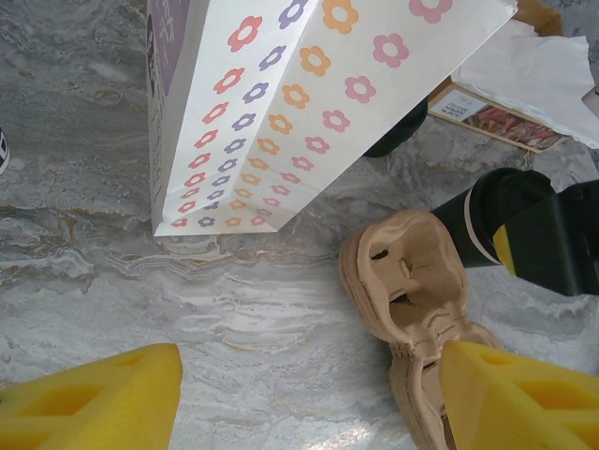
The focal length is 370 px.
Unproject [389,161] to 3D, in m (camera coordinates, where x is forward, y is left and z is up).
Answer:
(0.427, -0.100, 0.074)

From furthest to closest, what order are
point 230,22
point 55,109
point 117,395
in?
1. point 55,109
2. point 230,22
3. point 117,395

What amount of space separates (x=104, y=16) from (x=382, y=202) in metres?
0.334

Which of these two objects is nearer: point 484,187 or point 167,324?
point 167,324

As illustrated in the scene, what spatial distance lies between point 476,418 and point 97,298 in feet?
0.948

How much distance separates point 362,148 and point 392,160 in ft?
0.818

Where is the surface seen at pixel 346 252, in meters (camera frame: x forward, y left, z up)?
(0.313, -0.036, -0.023)

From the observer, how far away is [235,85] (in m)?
0.146

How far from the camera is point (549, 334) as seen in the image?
0.448 meters

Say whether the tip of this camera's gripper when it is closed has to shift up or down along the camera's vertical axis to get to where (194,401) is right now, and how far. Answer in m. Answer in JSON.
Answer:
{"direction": "down", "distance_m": 0.105}

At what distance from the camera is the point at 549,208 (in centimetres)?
21.0

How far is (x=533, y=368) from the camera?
7.3 centimetres

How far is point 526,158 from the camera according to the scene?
519 millimetres

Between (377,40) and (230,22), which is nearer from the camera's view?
(230,22)

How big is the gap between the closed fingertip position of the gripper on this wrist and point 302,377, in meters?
0.254

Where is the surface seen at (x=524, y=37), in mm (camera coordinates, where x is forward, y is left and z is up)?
(540, -328, 280)

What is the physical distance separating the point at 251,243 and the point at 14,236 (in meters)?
0.184

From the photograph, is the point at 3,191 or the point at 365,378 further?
the point at 365,378

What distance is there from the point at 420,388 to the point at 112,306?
252 millimetres

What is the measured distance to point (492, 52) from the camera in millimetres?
510

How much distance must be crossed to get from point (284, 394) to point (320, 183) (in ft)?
0.630

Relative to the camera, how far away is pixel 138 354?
0.272ft

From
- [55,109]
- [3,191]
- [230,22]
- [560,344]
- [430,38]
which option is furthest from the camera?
[560,344]

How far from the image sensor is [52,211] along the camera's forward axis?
11.40 inches

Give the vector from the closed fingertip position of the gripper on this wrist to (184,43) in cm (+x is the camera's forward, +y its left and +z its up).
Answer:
(3.4, 4.3, 9.8)

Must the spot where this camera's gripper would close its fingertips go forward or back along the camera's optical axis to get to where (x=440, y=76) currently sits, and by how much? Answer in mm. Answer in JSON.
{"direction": "forward", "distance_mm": 45}

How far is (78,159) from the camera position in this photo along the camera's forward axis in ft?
1.006
